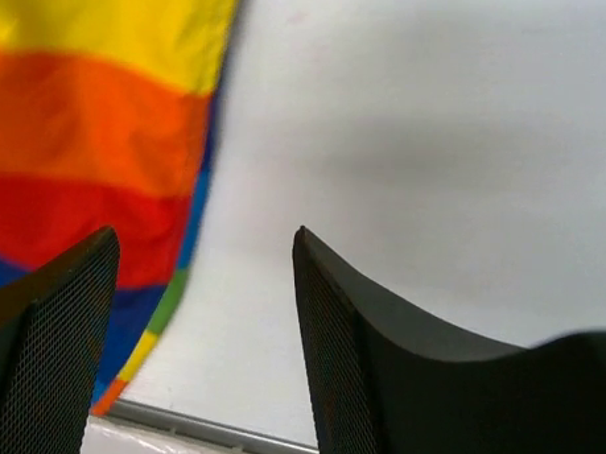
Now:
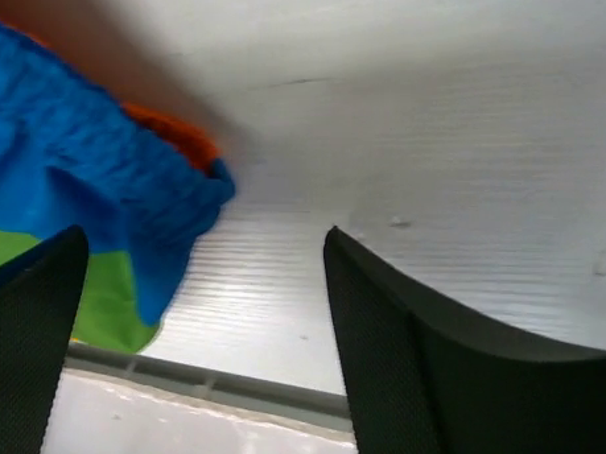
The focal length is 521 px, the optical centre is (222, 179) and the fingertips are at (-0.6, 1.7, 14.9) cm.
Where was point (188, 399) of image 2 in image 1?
[218, 453]
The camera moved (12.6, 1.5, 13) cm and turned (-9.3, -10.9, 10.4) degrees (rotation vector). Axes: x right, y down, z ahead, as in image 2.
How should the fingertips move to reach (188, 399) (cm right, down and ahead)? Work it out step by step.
In image 1: (218, 453)
Lens distortion: small
Corrected for the turn = (218, 453) rotated by (9.3, 10.9, -10.4) degrees = (355, 346)
Parallax in x = 355 - 188 = 167 px
Pixels from centre = 355 - 222 = 133 px
Depth = (focal length * move right - pixels from centre * move ahead) / parallax = (521 * 12.6 - 133 * 13) / 167 = (6564.6 - 1729) / 167 = 4835.6 / 167 = 29.0 cm
Right of the camera = (x - centre x) * depth / focal length = (188 - 222) * 29.0 / 521 = -1.9 cm
Down from the camera = (y - centre y) * depth / focal length = (399 - 179) * 29.0 / 521 = 12.2 cm
From the fingertips = (right, down, depth) - fingertips = (-1.9, 12.2, 29.0) - (-0.6, 1.7, 14.9) = (-1.3, 10.5, 14.1) cm
If I closed now, would that point be between the fingertips? no
